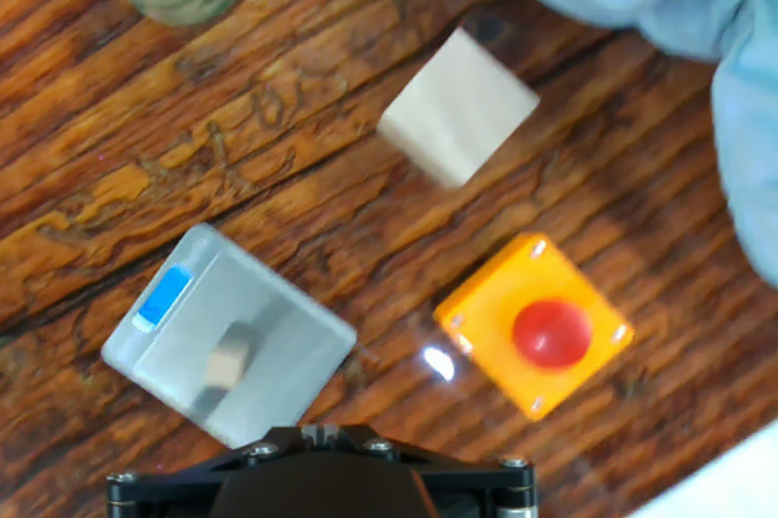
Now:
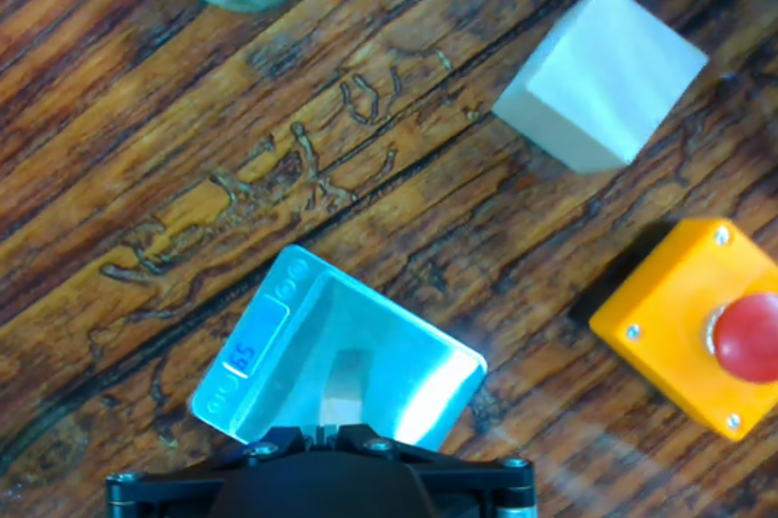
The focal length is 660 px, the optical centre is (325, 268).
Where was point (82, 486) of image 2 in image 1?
[11, 408]
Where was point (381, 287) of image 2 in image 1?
[275, 267]
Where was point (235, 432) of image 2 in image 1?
[138, 378]
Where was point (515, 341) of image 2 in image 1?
[383, 322]
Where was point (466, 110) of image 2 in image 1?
[357, 126]
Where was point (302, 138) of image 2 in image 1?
[216, 135]
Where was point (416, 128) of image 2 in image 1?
[313, 136]
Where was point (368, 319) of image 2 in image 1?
[257, 293]
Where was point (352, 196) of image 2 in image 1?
[255, 188]
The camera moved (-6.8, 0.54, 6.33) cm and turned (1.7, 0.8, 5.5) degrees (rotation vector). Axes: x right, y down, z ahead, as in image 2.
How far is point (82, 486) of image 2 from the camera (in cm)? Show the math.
Match in image 1: (11, 408)
Lens distortion: small
Without the rotation = (11, 408) rotated by (-1.7, -0.8, -5.5) degrees = (13, 460)
Shift in x = 13 − 82 = -69 px
Pixels from centre = 13 − 325 = -312 px
Depth = (focal length × move right − pixels from centre × move ahead) ÷ shift = (660 × (-6.8) − (-312) × 6.33) ÷ (-69) = (-4488 − (-1974.96)) ÷ (-69) = -2513.04 ÷ (-69) = 36.4 cm
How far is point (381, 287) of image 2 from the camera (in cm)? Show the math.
Match in image 1: (275, 267)
Lens distortion: small
Without the rotation = (275, 267) rotated by (-1.7, -0.8, -5.5) degrees = (267, 292)
Shift in x = 267 − 381 = -114 px
Pixels from centre = 267 − 325 = -58 px
Depth = (focal length × move right − pixels from centre × move ahead) ÷ shift = (660 × (-6.8) − (-58) × 6.33) ÷ (-114) = (-4488 − (-367.14)) ÷ (-114) = -4120.86 ÷ (-114) = 36.1 cm
